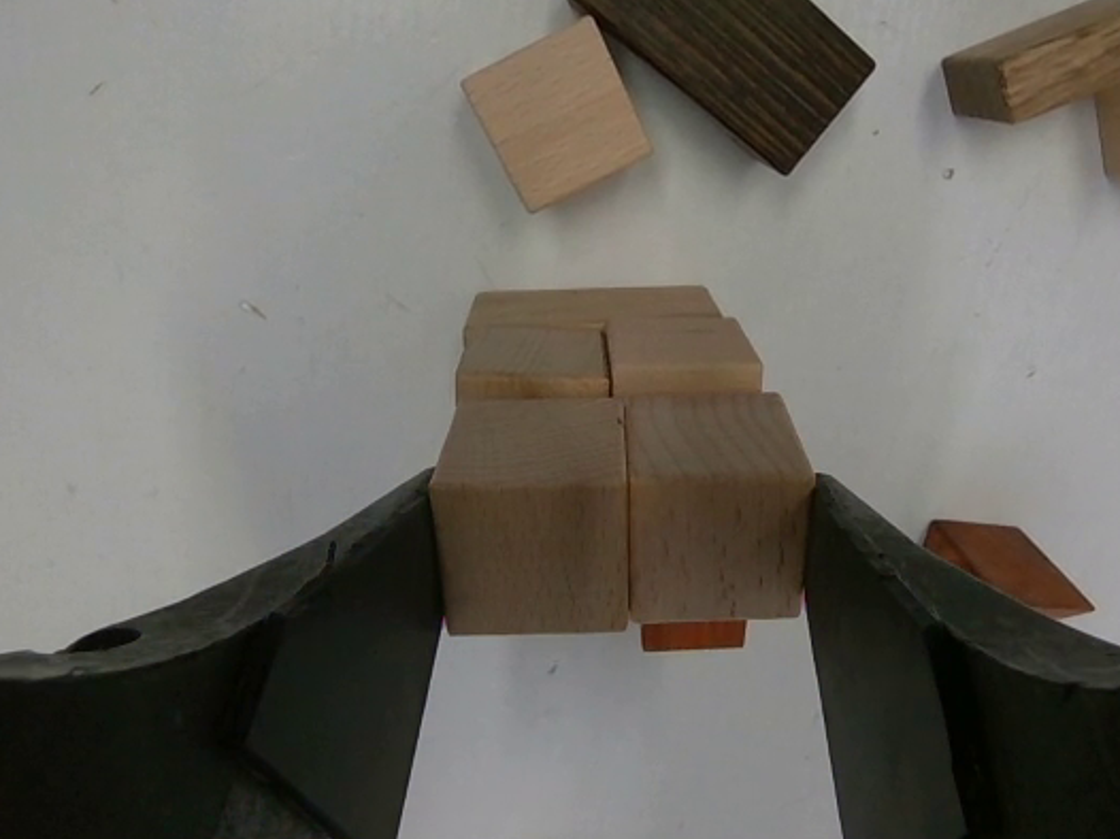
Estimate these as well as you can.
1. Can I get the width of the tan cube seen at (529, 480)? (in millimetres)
30 mm
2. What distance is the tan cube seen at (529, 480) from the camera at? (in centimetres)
13 cm
